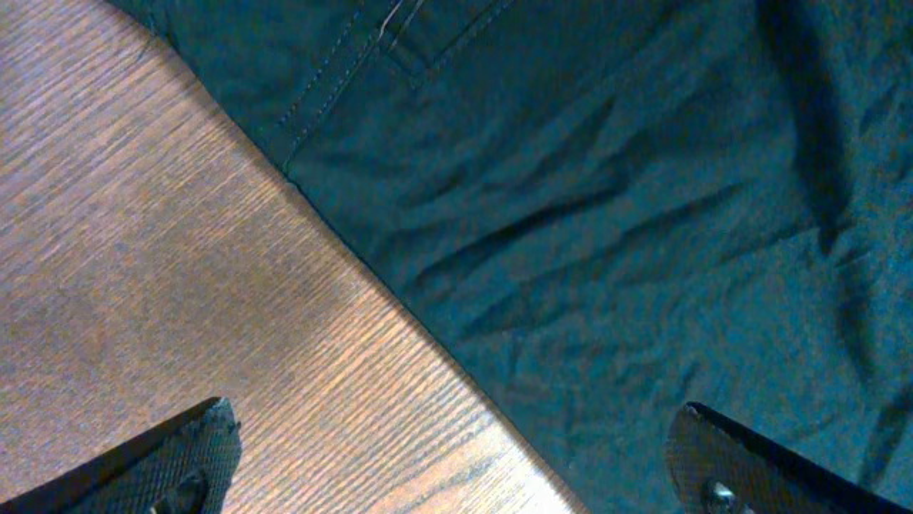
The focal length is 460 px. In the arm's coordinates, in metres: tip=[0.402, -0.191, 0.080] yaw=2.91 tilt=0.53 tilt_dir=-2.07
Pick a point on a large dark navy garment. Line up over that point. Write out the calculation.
Large dark navy garment: pixel (607, 172)
Where the gripper would land: (417, 361)
Error right in the image: about 0.084 m
Error up in the image: about 0.081 m
Image right, in the arm's axes = (cos(yaw), sin(yaw)) = (cos(2.91), sin(2.91)) = (-0.973, 0.230)
Image up, in the arm's axes = (-sin(yaw), cos(yaw)) = (-0.230, -0.973)
Move = error right * image right + error up * image up = 0.084 * (-0.973, 0.230) + 0.081 * (-0.230, -0.973) = (-0.100, -0.059) m
Target = tip + move = (0.402, -0.191) + (-0.100, -0.059) = (0.302, -0.250) m
Length of the move = sqrt((-0.100)^2 + (-0.059)^2) = 0.116 m
Lined up before moving (within 0.02 m)? 0.116 >= 0.02, so no
